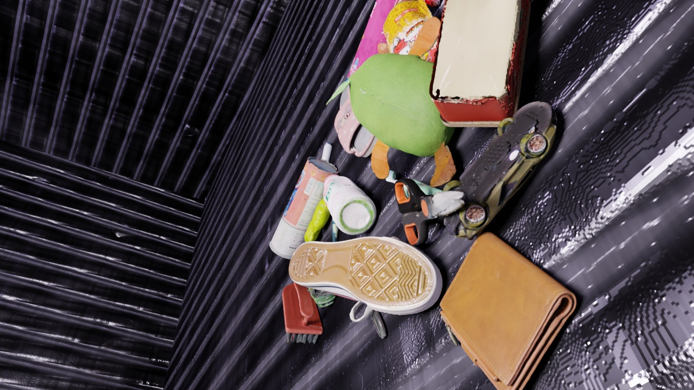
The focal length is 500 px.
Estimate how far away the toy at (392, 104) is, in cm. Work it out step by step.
Opposite edges: (432, 17), (432, 186)
Physical span across the view: about 22.6 cm
Span in the image = 186 - 17 = 169 px
Distance = focal length * physical span / span in the image = 500 * 22.6 / 169 = 66.9 cm
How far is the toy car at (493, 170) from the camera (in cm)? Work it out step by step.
Opposite edges: (550, 105), (449, 231)
Physical span across the view: about 16.2 cm
Span in the image = sqrt((550 - 449)^2 + (231 - 105)^2) = 161 px
Distance = focal length * physical span / span in the image = 500 * 16.2 / 161 = 50.3 cm
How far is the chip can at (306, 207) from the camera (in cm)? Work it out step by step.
Opposite edges: (324, 161), (279, 256)
Physical span across the view: about 22.1 cm
Span in the image = sqrt((324 - 279)^2 + (256 - 161)^2) = 105 px
Distance = focal length * physical span / span in the image = 500 * 22.1 / 105 = 105.2 cm
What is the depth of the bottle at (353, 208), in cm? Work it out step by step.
Opposite edges: (324, 181), (369, 229)
Physical span across the view: about 11.3 cm
Span in the image = sqrt((369 - 324)^2 + (229 - 181)^2) = 66 px
Distance = focal length * physical span / span in the image = 500 * 11.3 / 66 = 85.6 cm
